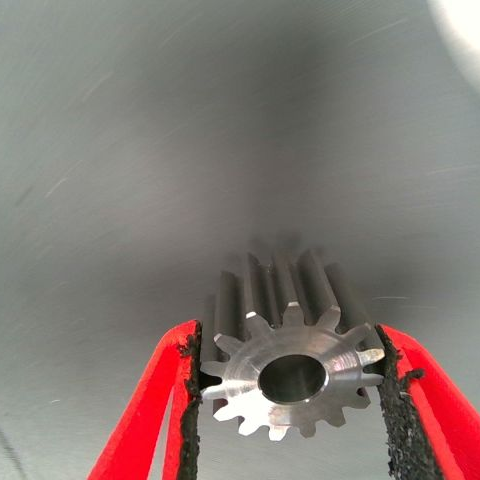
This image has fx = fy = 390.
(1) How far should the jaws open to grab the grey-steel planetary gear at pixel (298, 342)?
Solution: 3.8 cm
